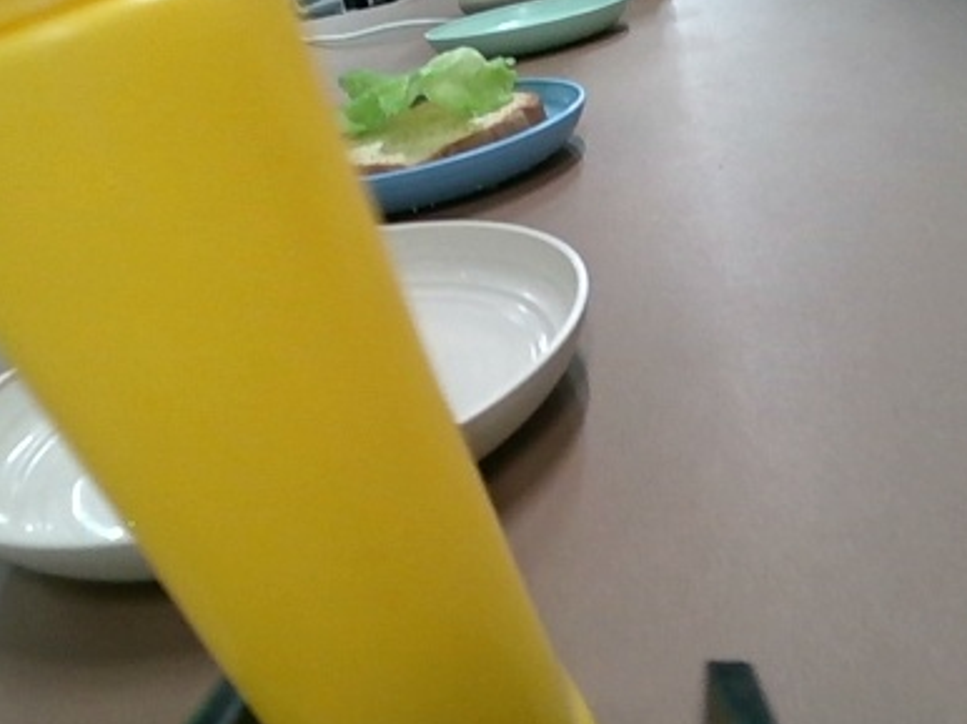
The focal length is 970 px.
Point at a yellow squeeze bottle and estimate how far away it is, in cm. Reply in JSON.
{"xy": [98, 131], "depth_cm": 8.4}
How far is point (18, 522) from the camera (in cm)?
24.9
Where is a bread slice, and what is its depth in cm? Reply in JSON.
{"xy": [427, 131], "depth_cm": 53.2}
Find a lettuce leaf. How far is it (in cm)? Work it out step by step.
Location: (462, 81)
Endpoints: (350, 102), (513, 75)
Span in pixels = sqrt((513 - 350)**2 + (102 - 75)**2) = 165 px
True span ~ 9.4 cm
Distance from the camera = focal length * true span / span in pixels = 970 * 9.4 / 165 = 55.3 cm
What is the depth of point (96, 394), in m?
0.097
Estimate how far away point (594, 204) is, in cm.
44.1
